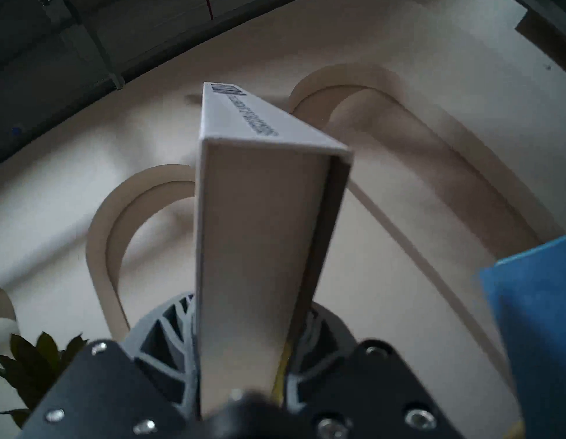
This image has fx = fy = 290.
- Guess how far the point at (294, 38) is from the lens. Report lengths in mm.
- 1872 millimeters
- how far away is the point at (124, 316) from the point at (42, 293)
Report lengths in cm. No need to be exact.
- 43 centimeters
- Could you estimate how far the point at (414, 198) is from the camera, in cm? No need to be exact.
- 157 centimeters
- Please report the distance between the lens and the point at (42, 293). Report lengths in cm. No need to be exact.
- 119 centimeters
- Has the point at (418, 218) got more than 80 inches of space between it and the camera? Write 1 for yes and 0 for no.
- 0
